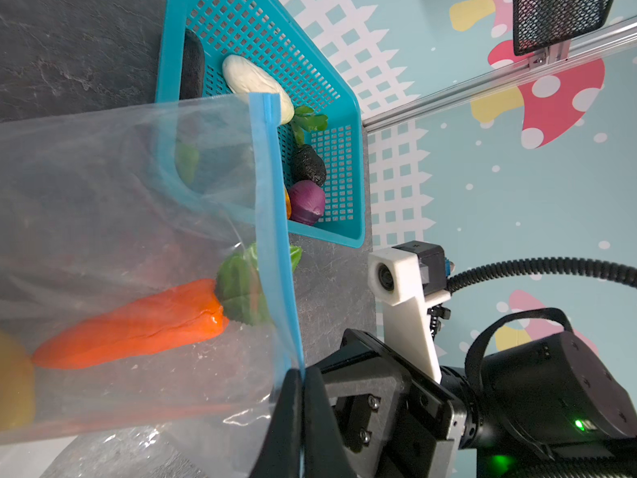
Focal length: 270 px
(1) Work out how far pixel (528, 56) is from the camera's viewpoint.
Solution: approximately 63.0 cm
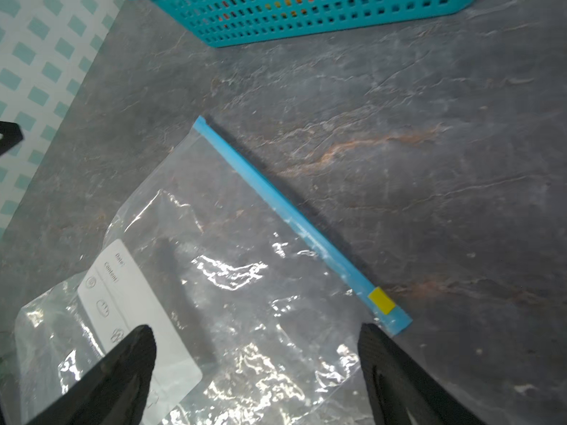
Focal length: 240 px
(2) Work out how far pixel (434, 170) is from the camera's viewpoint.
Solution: approximately 17.9 cm
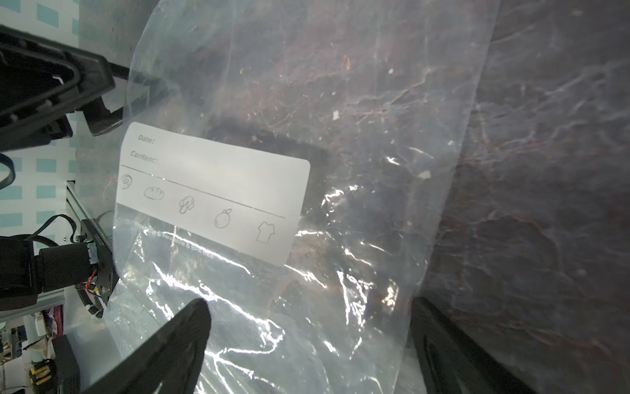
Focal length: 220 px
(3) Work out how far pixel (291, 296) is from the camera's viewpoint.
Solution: approximately 13.8 cm
